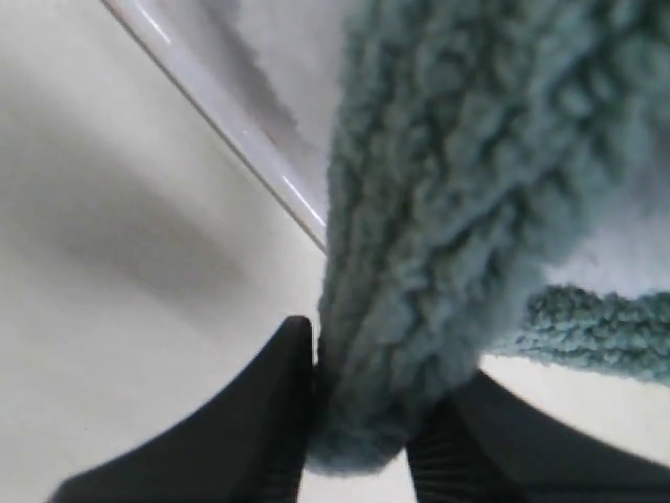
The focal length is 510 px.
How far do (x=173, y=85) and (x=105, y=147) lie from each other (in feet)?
0.07

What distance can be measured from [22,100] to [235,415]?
3.63 inches

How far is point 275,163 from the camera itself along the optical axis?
148mm

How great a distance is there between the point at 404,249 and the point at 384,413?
0.03 metres

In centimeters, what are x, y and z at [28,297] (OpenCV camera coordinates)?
(-7.9, 1.7, 13.5)

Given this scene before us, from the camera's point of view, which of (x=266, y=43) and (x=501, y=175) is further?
(x=266, y=43)

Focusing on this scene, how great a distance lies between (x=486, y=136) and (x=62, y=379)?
0.13 metres

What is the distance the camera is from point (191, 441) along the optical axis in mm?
66

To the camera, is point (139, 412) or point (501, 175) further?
point (139, 412)

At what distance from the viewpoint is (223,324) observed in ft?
0.53

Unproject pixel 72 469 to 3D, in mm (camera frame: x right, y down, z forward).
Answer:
(-78, 71, 156)

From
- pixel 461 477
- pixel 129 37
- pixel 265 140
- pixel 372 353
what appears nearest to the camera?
pixel 461 477

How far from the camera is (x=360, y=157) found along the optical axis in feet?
0.29

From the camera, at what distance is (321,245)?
166 mm

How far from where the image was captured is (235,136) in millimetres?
140

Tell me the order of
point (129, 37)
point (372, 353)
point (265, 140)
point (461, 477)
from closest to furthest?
point (461, 477) < point (372, 353) < point (129, 37) < point (265, 140)

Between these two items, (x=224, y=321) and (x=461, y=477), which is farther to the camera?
(x=224, y=321)

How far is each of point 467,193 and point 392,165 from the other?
0.043 ft

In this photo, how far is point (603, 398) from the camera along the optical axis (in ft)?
0.89

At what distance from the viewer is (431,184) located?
0.08 metres

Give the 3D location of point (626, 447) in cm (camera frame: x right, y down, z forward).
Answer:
(16.9, 12.5, 30.1)

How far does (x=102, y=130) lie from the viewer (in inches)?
5.06

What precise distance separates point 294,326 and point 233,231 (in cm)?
5.4
